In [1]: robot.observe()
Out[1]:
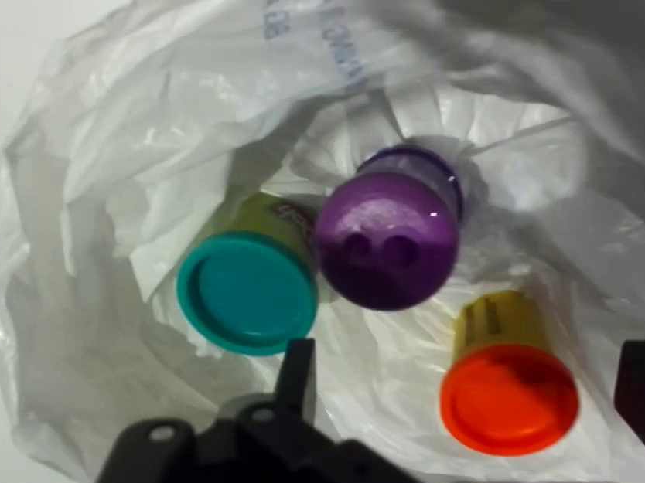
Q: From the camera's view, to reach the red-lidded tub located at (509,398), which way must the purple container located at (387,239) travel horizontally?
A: right
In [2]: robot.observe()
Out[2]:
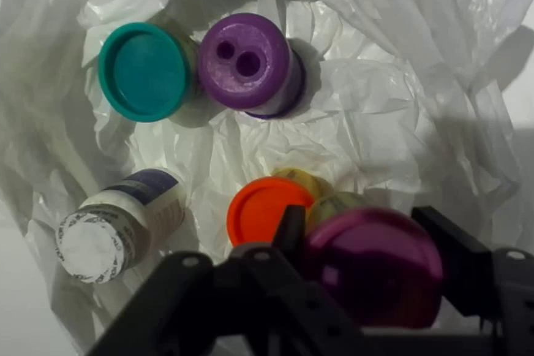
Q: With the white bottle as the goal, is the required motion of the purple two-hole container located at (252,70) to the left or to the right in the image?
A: left
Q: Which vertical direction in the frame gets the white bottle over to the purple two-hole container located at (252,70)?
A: up
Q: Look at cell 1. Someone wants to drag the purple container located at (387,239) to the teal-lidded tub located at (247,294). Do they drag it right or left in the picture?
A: left
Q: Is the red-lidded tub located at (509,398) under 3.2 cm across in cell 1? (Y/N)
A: N
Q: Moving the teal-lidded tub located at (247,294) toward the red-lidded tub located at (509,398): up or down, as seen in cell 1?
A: down
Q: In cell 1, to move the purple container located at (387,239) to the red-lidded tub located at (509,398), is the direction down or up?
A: down
